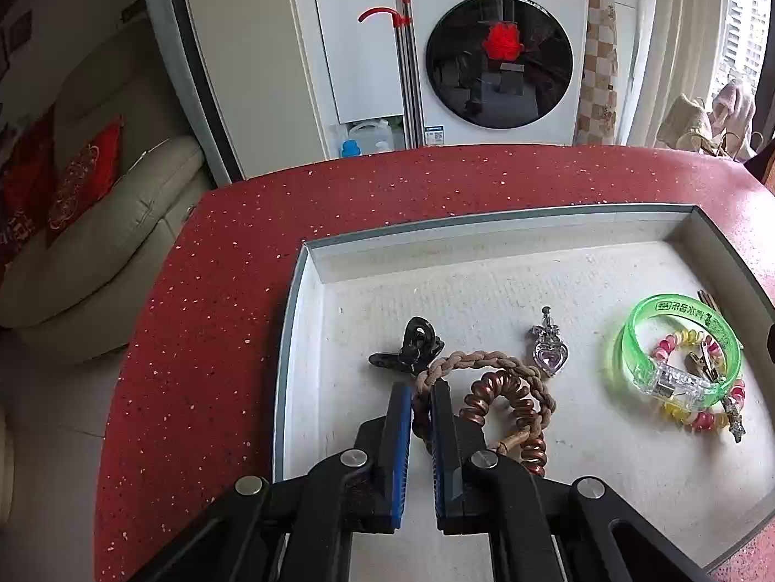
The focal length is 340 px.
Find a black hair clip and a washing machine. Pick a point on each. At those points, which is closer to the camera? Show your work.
Black hair clip: pixel (412, 348), depth: about 16.1 cm
Washing machine: pixel (499, 48), depth: about 83.9 cm
Compare the depths: 16.1 < 83.9
Closer to the camera: black hair clip
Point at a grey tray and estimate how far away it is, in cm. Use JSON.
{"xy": [300, 325], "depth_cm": 17.0}
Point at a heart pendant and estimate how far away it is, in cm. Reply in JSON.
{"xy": [550, 346], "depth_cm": 16.7}
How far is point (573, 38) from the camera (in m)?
0.80
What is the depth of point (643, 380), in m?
0.14
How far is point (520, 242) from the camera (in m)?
0.21
